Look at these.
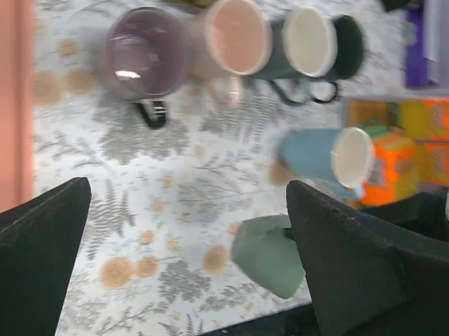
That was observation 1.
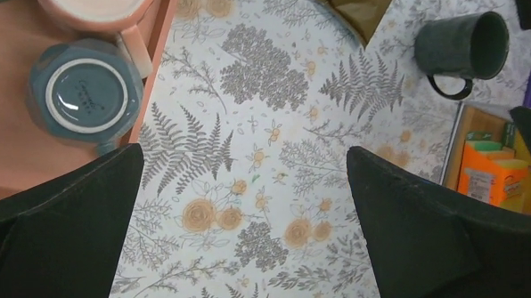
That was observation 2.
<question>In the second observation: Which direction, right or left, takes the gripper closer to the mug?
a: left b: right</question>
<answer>b</answer>
